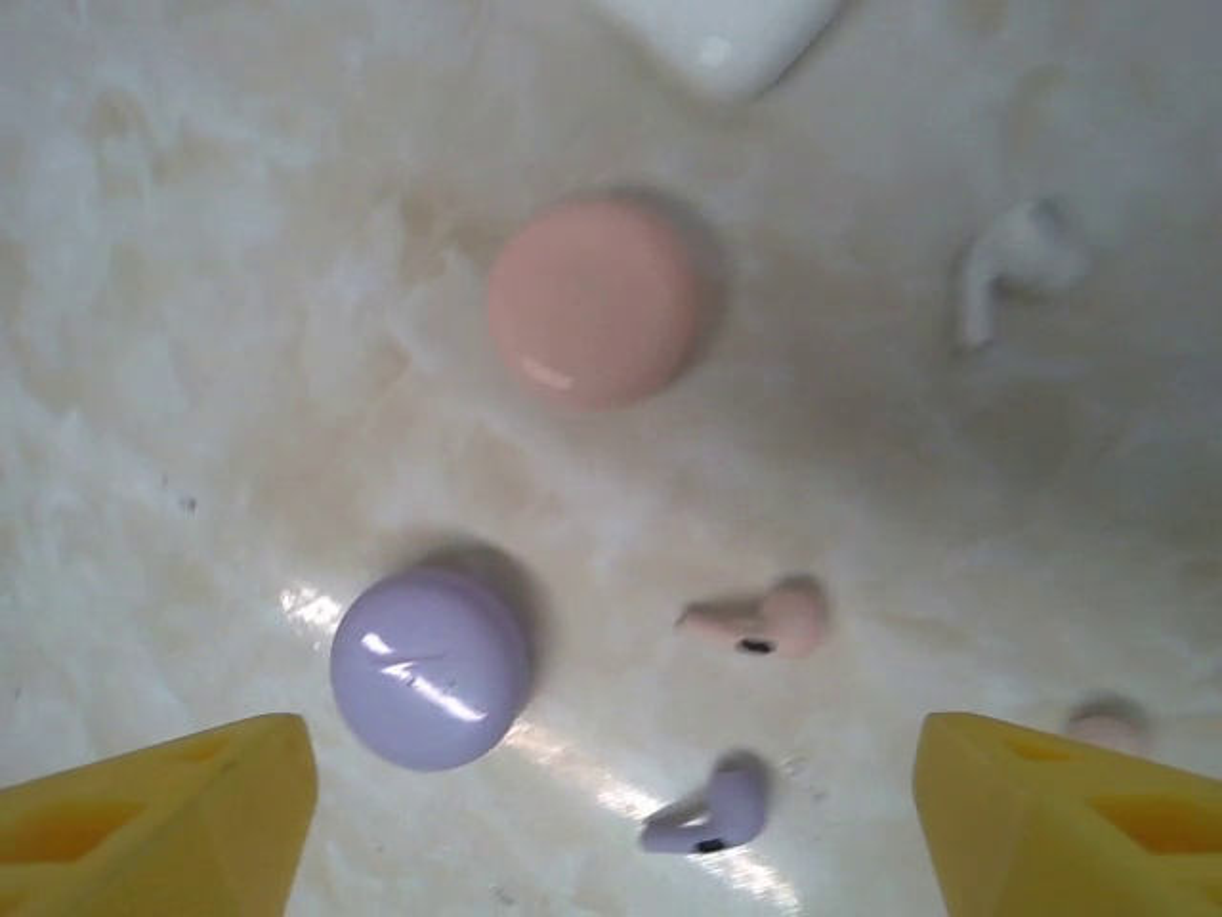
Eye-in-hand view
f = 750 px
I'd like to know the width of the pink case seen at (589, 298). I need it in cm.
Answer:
4.8 cm
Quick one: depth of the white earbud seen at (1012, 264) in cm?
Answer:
16.2 cm
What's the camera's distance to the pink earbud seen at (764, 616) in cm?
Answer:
17.7 cm
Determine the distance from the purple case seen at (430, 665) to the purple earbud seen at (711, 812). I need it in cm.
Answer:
7.6 cm
